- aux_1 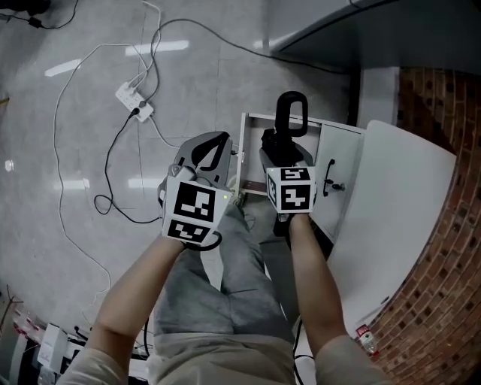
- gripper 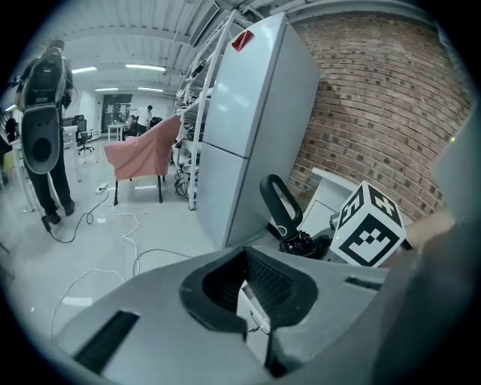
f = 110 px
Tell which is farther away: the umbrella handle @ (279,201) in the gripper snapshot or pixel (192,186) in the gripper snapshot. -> pixel (192,186) in the gripper snapshot
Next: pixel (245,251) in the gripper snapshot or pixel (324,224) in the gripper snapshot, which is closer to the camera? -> pixel (245,251) in the gripper snapshot
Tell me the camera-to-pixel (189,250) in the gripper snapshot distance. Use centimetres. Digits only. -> 71
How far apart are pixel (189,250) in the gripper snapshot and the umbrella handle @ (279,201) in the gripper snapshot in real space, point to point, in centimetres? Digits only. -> 78
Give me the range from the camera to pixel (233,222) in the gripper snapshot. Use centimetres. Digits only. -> 69
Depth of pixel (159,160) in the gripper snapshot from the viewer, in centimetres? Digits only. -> 93
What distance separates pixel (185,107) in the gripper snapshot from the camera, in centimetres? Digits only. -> 113
